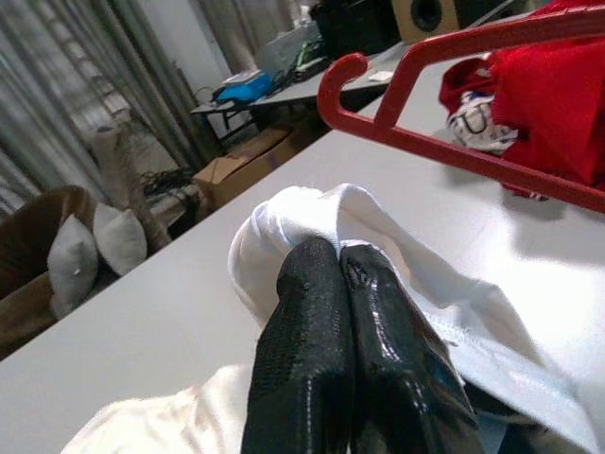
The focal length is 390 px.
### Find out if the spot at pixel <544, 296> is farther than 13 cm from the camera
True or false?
True

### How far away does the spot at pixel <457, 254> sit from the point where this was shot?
38.6 cm

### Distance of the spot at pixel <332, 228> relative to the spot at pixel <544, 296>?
28.7 cm

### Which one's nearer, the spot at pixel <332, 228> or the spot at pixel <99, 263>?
The spot at pixel <332, 228>

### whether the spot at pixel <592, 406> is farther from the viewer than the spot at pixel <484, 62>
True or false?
False

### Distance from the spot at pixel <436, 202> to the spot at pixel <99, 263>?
126.7 cm

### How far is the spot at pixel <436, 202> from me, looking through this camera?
46.9 cm

